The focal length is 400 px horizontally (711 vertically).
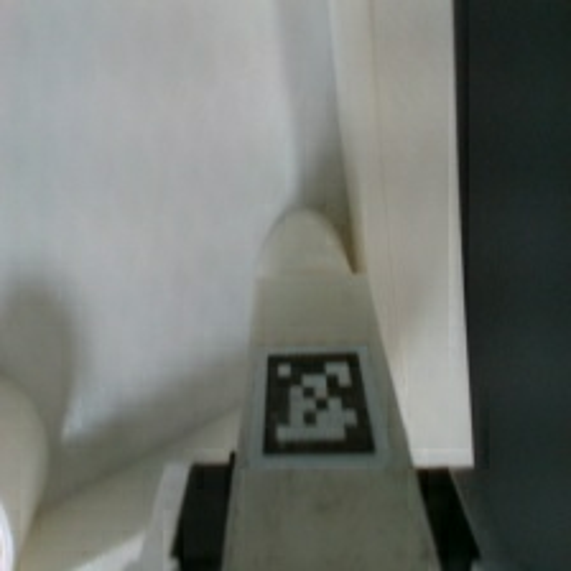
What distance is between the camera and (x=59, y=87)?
123mm

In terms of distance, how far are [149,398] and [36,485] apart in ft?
0.138

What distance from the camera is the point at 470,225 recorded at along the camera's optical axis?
145 millimetres

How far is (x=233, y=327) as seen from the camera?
145mm

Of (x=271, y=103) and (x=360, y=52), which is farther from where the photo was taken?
(x=271, y=103)

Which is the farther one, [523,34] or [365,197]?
[523,34]

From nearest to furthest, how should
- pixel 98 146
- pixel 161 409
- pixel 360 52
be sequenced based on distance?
pixel 360 52 → pixel 98 146 → pixel 161 409

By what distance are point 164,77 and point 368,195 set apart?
0.066 m

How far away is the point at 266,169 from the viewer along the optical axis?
0.134 meters

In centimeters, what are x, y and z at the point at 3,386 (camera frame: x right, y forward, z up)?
(-9.9, 14.0, -2.1)

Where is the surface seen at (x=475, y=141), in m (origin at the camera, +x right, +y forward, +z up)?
(0.064, 0.139, 0.027)

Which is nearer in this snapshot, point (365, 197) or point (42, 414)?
point (365, 197)

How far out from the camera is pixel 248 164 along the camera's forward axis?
133 millimetres

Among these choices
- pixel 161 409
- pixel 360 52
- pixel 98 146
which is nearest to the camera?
pixel 360 52

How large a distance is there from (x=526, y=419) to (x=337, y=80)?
114 mm

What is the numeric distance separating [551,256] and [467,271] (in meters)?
0.033

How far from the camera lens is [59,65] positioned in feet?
0.400

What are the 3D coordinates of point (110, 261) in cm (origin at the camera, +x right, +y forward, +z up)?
(-6.0, 13.6, 0.4)

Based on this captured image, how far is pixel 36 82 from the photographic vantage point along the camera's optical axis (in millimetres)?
122

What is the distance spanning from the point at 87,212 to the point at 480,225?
135 millimetres

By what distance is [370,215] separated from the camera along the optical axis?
0.367 ft

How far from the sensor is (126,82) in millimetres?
124

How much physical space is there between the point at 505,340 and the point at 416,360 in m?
0.057
